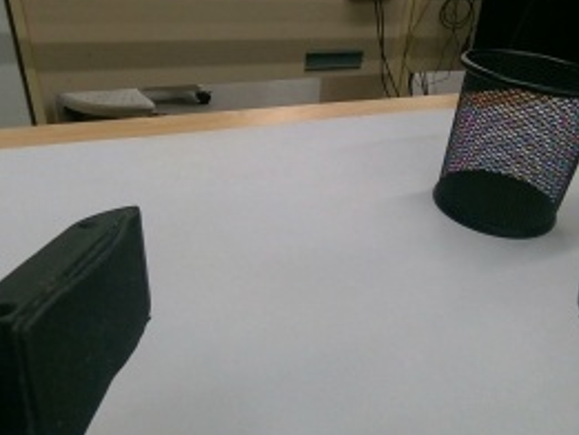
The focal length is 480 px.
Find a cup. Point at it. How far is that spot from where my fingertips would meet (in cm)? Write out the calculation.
Where the fingertips would meet: at (352, 229), depth ≈ 11.4 cm
Cup: at (520, 143), depth ≈ 27.5 cm
Forward = object depth - fingertip depth = 27.5 - 11.4 = 16.1 cm
Right of the fingertips ≈ 11.0 cm
Down from the fingertips ≈ -3.9 cm
Total distance = √(forward² + right² + down²) = √(16.1² + 11.0² + (-3.9)²) = 19.9 cm
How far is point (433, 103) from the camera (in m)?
0.596
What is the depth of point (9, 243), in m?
0.259
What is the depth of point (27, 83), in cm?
122.7
